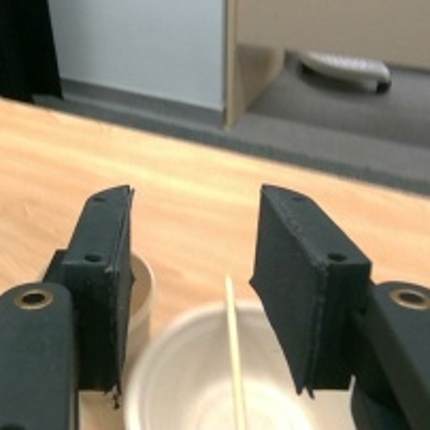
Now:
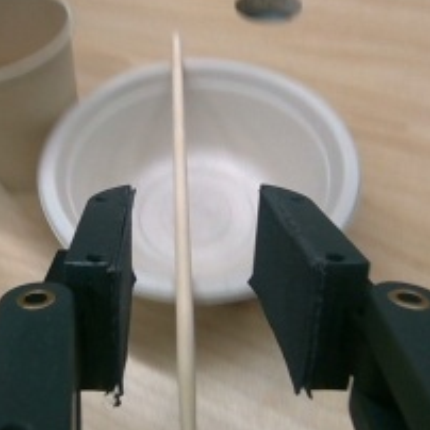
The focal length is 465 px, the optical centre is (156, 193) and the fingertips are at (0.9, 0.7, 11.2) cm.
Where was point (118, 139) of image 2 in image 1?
[182, 367]
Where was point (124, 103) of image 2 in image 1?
[188, 337]
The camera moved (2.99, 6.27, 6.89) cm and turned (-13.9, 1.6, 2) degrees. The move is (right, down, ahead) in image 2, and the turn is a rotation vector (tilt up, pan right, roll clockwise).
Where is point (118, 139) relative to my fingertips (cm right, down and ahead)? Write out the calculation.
Match in image 1: (182, 367)
Lens distortion: small
With the camera's turn undone = (182, 367) rotated by (13.9, -1.6, -2) degrees = (172, 246)
Disparity in y = 246 - 139 = 107 px
Pixels from centre = 246 - 193 = 53 px
Depth = (focal length × move down - pixels from centre × move ahead) / disparity = (465 × 6.27 - 53 × 6.89) / 107 = (2915.55 - 365.17) / 107 = 2550.38 / 107 = 23.8 cm
Right of the camera = (x - centre x) × depth / focal length = (118 - 156) × 23.8 / 465 = -1.9 cm
Down from the camera = (y - centre y) × depth / focal length = (139 - 193) × 23.8 / 465 = -2.8 cm
Offset = (right, down, depth) - fingertips = (-1.9, -2.8, 23.8) - (0.9, 0.7, 11.2) = (-2.8, -3.5, 12.6) cm
Is that point where the fingertips would close? no
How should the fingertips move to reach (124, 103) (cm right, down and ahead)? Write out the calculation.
Match in image 1: (188, 337)
Lens distortion: small
With the camera's turn undone = (188, 337) rotated by (13.9, -1.6, -2) degrees = (177, 219)
Disparity in y = 219 - 103 = 116 px
Pixels from centre = 219 - 193 = 26 px
Depth = (focal length × move down - pixels from centre × move ahead) / disparity = (465 × 6.27 - 26 × 6.89) / 116 = (2915.55 - 179.14) / 116 = 2736.41 / 116 = 23.6 cm
Right of the camera = (x - centre x) × depth / focal length = (124 - 156) × 23.6 / 465 = -1.6 cm
Down from the camera = (y - centre y) × depth / focal length = (103 - 193) × 23.6 / 465 = -4.6 cm
Offset = (right, down, depth) - fingertips = (-1.6, -4.6, 23.6) - (0.9, 0.7, 11.2) = (-2.5, -5.3, 12.4) cm
Is that point where the fingertips would close? no
